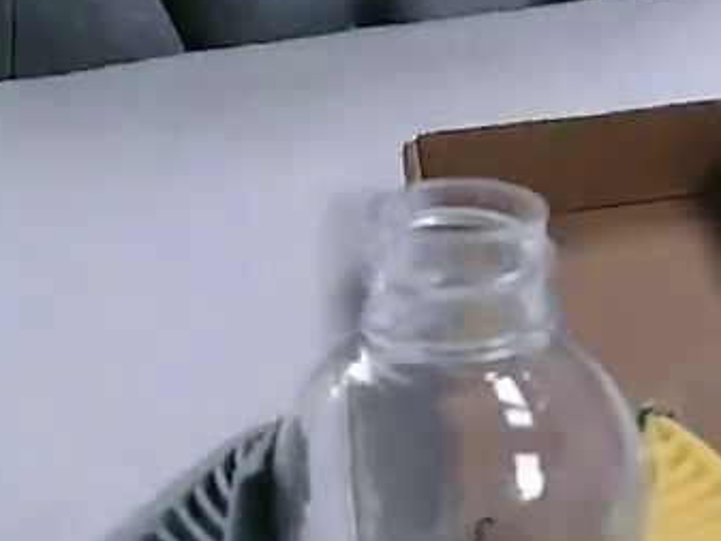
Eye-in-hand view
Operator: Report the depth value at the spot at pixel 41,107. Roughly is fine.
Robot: 46 cm or so.
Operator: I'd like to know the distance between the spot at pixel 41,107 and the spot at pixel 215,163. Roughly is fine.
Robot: It's about 9 cm.
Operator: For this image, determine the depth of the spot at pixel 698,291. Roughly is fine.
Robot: The camera is 36 cm from the spot at pixel 698,291.
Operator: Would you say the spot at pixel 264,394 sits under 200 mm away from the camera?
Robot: No.
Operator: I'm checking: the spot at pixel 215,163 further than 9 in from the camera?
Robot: Yes.
